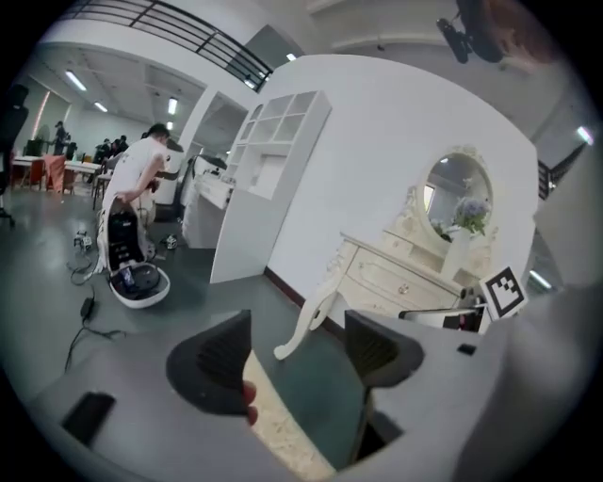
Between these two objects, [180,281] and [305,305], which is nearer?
[305,305]

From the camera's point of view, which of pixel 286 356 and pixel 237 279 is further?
pixel 237 279

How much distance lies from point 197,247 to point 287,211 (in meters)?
1.08

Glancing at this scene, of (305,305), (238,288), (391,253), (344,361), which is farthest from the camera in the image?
(238,288)

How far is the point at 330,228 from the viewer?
3.556 ft

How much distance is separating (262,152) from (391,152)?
4.577ft

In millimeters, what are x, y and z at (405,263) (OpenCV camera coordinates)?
(333, 73, 389)

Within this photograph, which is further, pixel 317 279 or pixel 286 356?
pixel 317 279

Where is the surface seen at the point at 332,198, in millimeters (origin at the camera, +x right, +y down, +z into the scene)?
(249, -335, 1090)

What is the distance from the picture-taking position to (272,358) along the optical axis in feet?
2.09

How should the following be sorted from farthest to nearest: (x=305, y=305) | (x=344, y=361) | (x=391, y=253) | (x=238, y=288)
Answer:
(x=238, y=288) → (x=344, y=361) → (x=305, y=305) → (x=391, y=253)

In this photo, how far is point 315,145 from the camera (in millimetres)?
1215

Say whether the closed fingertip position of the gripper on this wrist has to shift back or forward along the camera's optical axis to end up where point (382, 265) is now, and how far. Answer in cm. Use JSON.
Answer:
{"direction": "forward", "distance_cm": 31.9}

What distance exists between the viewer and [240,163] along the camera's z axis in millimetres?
1453

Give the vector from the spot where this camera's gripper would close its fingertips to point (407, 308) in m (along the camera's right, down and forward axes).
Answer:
(0.352, 0.177, 0.276)

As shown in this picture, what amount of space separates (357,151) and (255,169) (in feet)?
4.03

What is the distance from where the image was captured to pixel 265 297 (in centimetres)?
113.8

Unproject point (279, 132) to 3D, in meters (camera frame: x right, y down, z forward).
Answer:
(-0.207, -1.049, 1.175)

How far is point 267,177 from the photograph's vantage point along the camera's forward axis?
1584 millimetres

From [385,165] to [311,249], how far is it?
2.818 feet

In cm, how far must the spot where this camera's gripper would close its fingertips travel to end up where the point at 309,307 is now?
51.6

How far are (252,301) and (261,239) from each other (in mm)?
534

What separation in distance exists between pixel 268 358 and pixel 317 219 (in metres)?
1.01

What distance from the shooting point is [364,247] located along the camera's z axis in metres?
0.48

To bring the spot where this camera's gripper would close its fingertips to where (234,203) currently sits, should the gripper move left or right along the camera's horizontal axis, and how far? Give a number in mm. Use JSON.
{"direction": "left", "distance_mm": 456}

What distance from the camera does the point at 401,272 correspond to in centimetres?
39.9

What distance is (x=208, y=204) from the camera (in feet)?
4.04
